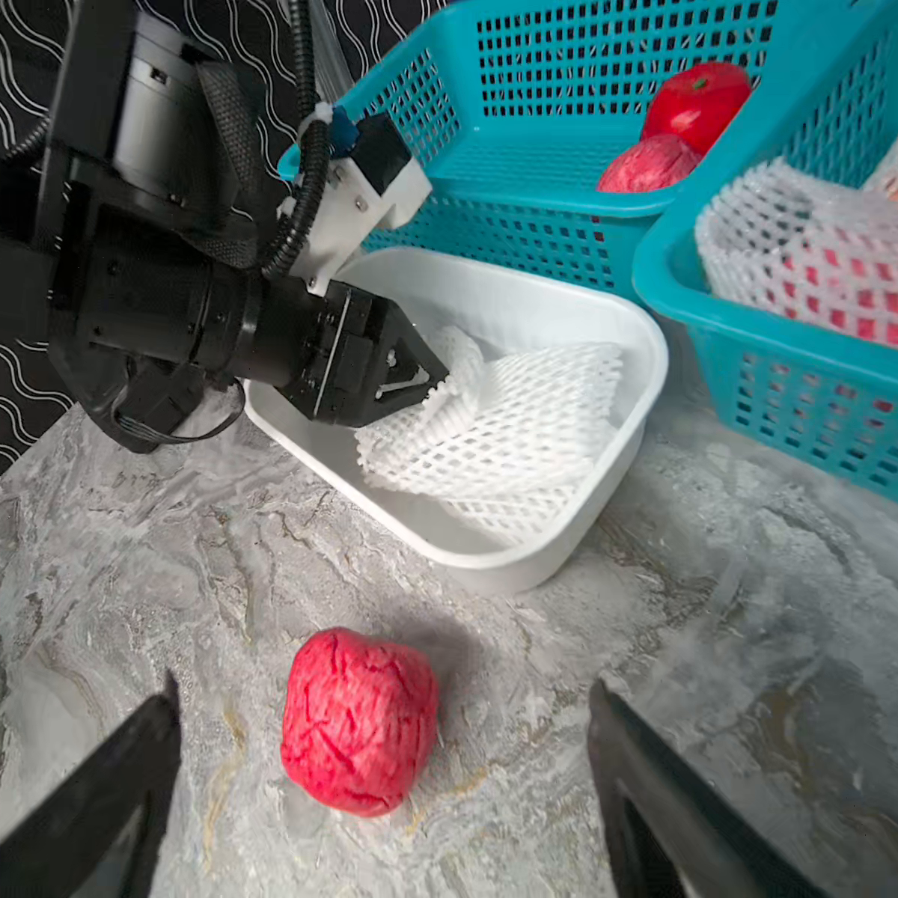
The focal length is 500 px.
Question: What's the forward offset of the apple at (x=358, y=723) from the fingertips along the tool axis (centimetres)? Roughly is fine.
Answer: 7 centimetres forward.

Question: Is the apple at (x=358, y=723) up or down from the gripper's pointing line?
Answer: Down.

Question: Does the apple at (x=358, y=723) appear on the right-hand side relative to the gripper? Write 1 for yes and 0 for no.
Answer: 0

